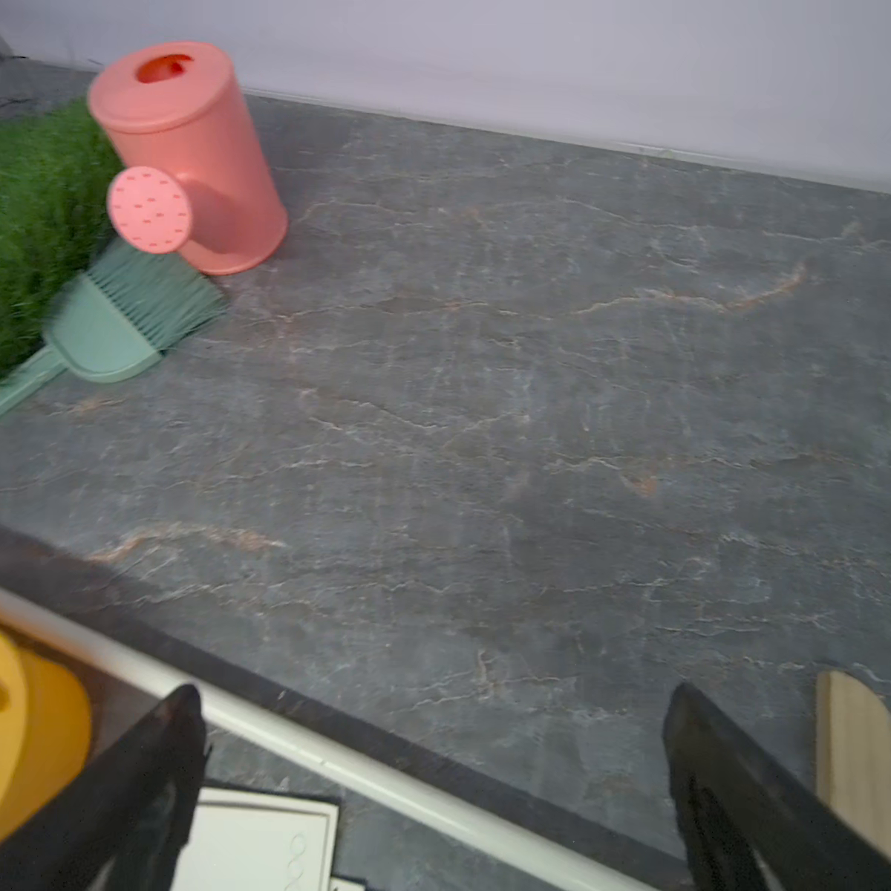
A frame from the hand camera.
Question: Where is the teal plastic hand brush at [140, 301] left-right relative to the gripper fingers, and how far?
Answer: 22.8 cm to the left

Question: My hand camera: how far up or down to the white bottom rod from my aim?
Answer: 15.7 cm down

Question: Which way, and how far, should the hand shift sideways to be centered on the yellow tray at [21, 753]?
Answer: 16.4 cm to the left

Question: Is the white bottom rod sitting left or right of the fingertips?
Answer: right

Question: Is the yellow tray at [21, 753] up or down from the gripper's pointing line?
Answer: down

